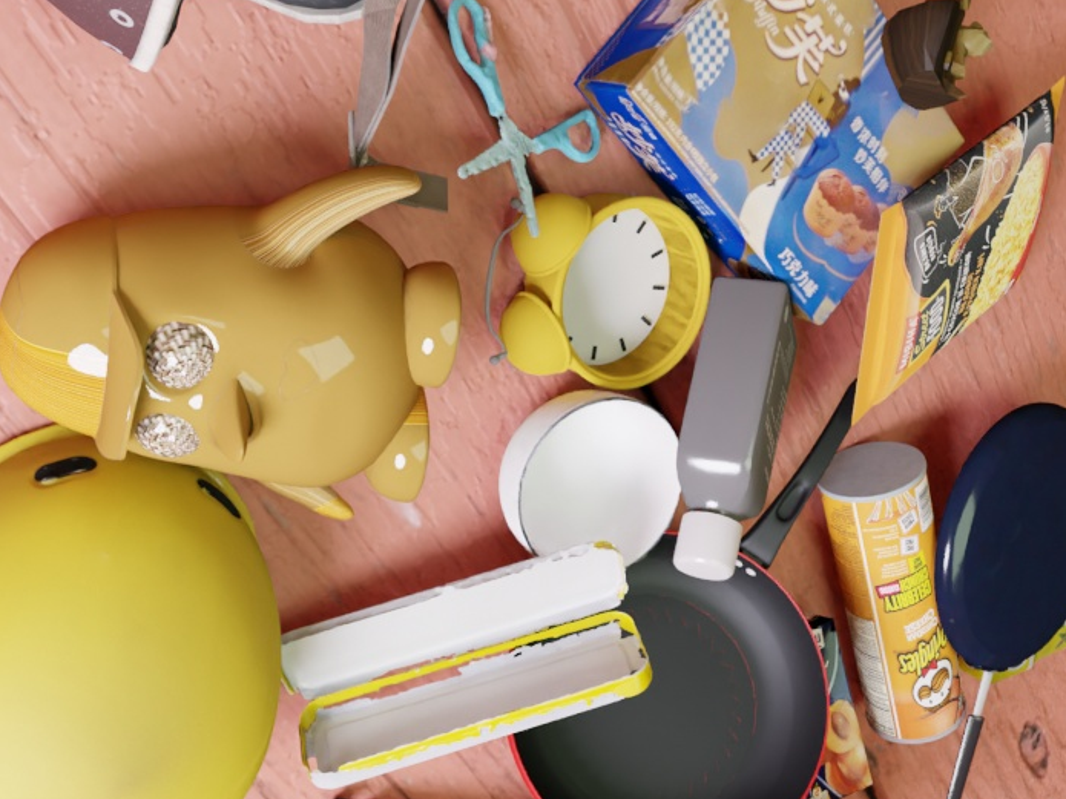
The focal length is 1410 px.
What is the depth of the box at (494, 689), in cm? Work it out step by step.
Opposite edges: (298, 731), (637, 626)
True size parallel to the image plane ≈ 20.3 cm
Size in pixels = √((637 − 298)² + (731 − 626)²) = 355 px
Distance = focal length × true size / size in pixels = 1410 × 20.3 / 355 = 80.6 cm
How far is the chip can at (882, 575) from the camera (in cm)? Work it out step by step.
Opposite edges: (867, 441), (916, 745)
True size parallel to the image plane ≈ 22.2 cm
Size in pixels = √((916 − 867)² + (745 − 441)²) = 308 px
Distance = focal length × true size / size in pixels = 1410 × 22.2 / 308 = 101.6 cm
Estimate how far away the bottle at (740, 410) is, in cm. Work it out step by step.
Opposite edges: (760, 279), (700, 579)
True size parallel to the image plane ≈ 18.4 cm
Size in pixels = √((760 − 700)² + (579 − 279)²) = 306 px
Distance = focal length × true size / size in pixels = 1410 × 18.4 / 306 = 84.8 cm
